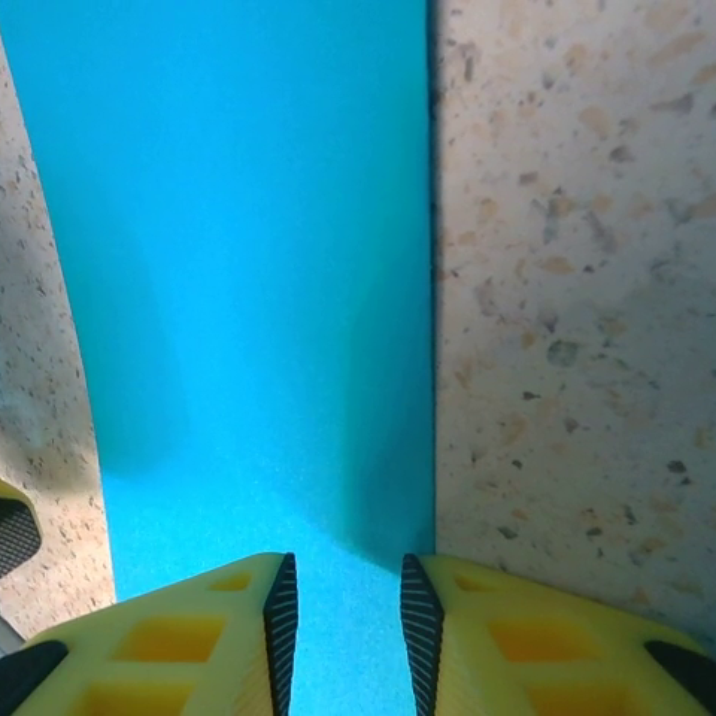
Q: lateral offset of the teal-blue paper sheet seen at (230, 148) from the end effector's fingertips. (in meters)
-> 0.019 meters left
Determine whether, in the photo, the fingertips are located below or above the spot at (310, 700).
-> above
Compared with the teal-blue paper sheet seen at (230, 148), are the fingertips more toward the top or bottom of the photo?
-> bottom
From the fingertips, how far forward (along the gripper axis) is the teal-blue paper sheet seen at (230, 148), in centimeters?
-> 2.6 centimeters
